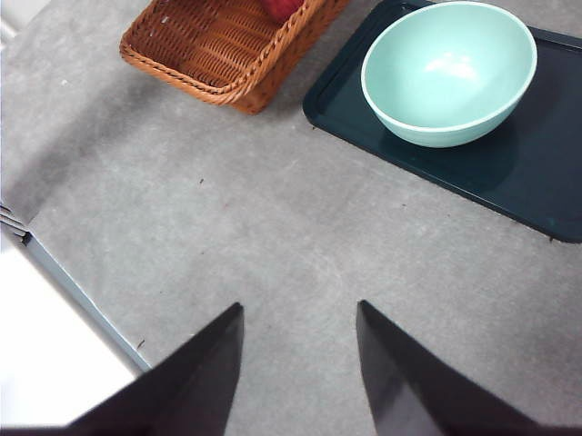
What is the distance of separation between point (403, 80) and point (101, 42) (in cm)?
43.5

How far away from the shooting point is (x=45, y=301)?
40.6 centimetres

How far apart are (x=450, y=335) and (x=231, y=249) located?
189 millimetres

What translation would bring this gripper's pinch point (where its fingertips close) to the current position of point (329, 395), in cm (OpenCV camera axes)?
(2.1, 9.6, 16.5)

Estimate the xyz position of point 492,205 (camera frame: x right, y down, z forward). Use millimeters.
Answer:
(141, -8, 300)

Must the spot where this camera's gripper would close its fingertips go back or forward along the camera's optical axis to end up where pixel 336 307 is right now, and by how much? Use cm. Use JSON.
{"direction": "forward", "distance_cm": 18.8}

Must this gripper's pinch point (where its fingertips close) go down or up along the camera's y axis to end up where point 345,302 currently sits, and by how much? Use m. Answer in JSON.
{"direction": "down", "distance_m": 0.035}

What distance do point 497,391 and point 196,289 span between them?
0.785ft

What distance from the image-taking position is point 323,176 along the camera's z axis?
1.194 feet

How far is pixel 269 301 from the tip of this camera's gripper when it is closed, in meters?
0.21

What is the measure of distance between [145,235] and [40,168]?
201mm

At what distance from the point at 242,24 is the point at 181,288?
0.30 metres

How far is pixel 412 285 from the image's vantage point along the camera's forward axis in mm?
301

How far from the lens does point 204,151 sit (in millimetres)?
421

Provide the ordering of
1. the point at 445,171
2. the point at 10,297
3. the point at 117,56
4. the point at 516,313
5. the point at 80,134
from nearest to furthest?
the point at 516,313, the point at 445,171, the point at 10,297, the point at 80,134, the point at 117,56

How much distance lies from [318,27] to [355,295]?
0.911 feet

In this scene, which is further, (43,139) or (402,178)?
(43,139)

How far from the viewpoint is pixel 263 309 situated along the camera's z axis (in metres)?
0.33

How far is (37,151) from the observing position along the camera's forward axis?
510mm

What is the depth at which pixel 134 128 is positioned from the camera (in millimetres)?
471

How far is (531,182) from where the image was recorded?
301 millimetres

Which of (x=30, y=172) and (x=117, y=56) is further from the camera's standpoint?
(x=117, y=56)

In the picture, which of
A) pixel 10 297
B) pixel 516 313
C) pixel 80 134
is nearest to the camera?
pixel 516 313

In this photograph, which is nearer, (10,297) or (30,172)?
(10,297)

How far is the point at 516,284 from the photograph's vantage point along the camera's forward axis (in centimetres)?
28.0

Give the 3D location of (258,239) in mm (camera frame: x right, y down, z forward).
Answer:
(-34, 20, 357)

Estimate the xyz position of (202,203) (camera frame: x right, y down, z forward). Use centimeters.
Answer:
(-9.2, -1.3, 39.5)
